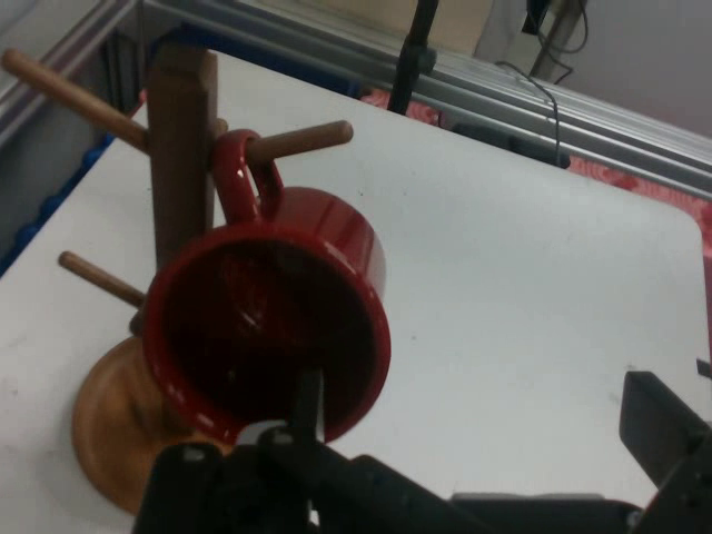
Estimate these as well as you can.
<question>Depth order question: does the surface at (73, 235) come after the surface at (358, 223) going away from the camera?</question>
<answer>yes</answer>
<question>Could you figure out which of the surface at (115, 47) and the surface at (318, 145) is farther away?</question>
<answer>the surface at (115, 47)</answer>
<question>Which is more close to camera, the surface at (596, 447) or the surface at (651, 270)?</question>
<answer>the surface at (596, 447)</answer>
